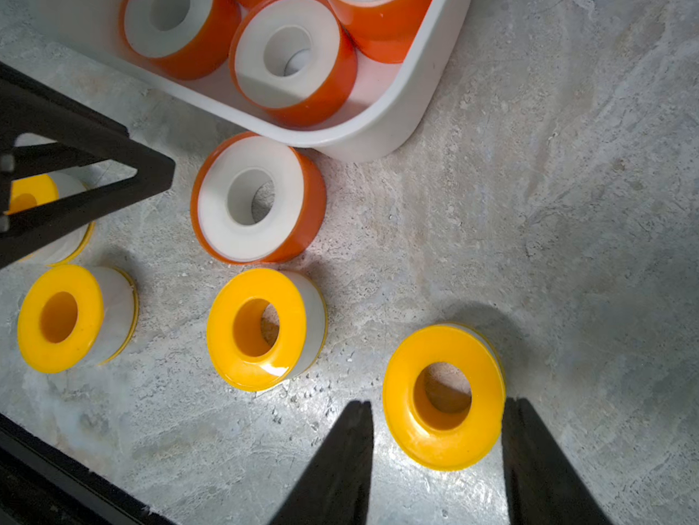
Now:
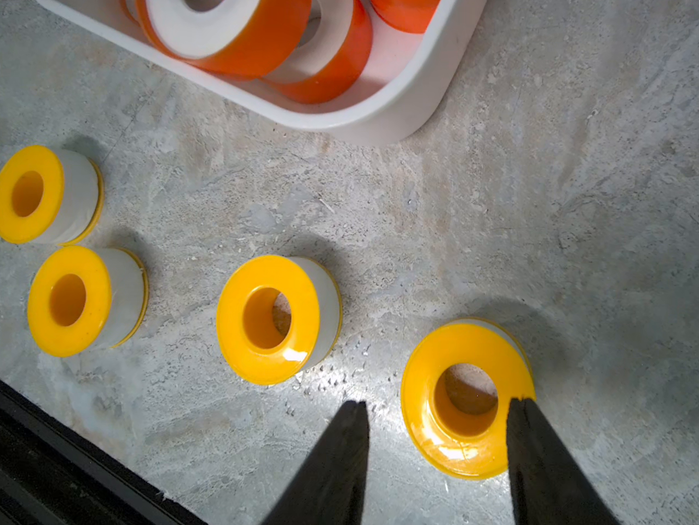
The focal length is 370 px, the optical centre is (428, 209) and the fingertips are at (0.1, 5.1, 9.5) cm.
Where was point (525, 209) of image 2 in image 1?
[495, 221]
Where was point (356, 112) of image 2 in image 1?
[344, 129]
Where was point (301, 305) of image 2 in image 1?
[289, 315]
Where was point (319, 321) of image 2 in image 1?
[306, 330]
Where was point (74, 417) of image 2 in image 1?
[59, 436]
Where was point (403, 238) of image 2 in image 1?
[385, 250]
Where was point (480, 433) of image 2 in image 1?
[455, 429]
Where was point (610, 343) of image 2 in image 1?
[573, 341]
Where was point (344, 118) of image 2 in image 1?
[332, 135]
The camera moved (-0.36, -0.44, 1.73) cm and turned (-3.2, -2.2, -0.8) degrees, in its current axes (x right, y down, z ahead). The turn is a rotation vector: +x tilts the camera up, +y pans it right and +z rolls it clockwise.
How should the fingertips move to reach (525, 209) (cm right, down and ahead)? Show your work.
Same point in image 1: (495, 221)
Lens distortion: small
Without the rotation = (495, 221) rotated by (3.2, 2.2, 0.8) degrees = (510, 201)
Parallax in x = 510 − 525 = -15 px
Pixels from centre = 510 − 428 = 82 px
Depth = (focal length × move right − pixels from centre × move ahead) ÷ parallax = (370 × (-0.36) − 82 × 1.73) ÷ (-15) = (-133.2 − 141.86) ÷ (-15) = -275.06 ÷ (-15) = 18.3 cm
Right of the camera = (x − centre x) × depth ÷ focal length = (525 − 428) × 18.3 ÷ 370 = 4.8 cm
Down from the camera = (y − centre y) × depth ÷ focal length = (209 − 209) × 18.3 ÷ 370 = 0.0 cm
From the fingertips = (right, down, depth) − fingertips = (4.8, 0.0, 18.3) − (0.1, 5.1, 9.5) = (4.7, -5.1, 8.8) cm
Would the fingertips close on that exact spot? no
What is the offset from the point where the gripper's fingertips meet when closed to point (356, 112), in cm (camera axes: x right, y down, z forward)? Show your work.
Same point in image 1: (344, 129)
Lens distortion: small
Without the rotation = (344, 129) rotated by (3.2, 2.2, 0.8) degrees = (359, 107)
Parallax in y = 107 − 112 = -5 px, too small to triangulate
Depth by eye ≈ 13.6 cm
Right of the camera ≈ -2.6 cm
Down from the camera ≈ -3.3 cm
From the fingertips = (right, down, depth) − fingertips = (-2.6, -3.3, 13.6) − (0.1, 5.1, 9.5) = (-2.7, -8.4, 4.1) cm
Would the fingertips close on that exact spot? no
